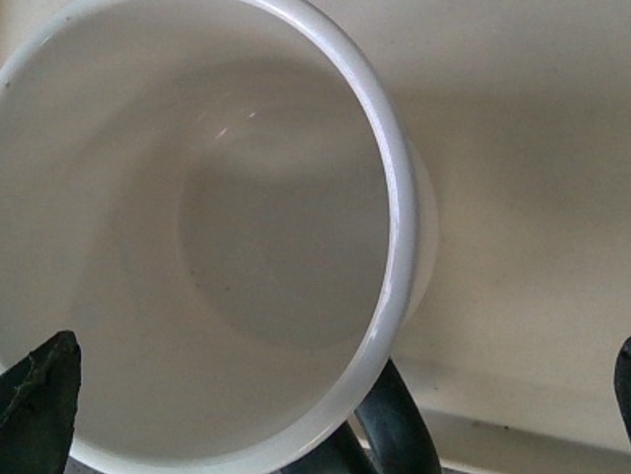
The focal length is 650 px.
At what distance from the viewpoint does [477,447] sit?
18.1 centimetres

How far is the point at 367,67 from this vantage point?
103mm

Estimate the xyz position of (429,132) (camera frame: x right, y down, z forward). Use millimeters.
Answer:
(33, -31, 190)

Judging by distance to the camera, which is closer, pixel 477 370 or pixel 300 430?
pixel 300 430

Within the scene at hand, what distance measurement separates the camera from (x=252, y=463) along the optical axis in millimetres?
110

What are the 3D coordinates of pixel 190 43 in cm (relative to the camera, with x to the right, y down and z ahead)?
(-2.7, -4.2, 13.8)

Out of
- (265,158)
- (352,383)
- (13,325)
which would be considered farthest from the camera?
(265,158)

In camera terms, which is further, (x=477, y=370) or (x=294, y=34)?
(x=477, y=370)

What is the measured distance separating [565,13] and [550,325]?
3.46 inches

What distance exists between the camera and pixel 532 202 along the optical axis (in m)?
0.183

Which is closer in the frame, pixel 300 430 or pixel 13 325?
pixel 300 430

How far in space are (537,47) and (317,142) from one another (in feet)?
0.227

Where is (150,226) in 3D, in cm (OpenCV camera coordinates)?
(-4.8, -0.3, 18.5)

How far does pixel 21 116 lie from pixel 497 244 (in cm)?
12.7

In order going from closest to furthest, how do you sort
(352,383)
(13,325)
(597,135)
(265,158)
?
(352,383) < (13,325) < (597,135) < (265,158)

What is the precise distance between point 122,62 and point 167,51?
0.010 metres

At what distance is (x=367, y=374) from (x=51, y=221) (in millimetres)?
82

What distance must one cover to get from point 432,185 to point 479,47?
4.3cm

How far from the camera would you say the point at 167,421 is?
0.132m

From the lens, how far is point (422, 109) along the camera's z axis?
0.191 metres

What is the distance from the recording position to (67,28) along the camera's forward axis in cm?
12.1

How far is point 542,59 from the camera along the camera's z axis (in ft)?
0.601

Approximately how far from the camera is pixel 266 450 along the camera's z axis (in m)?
0.109
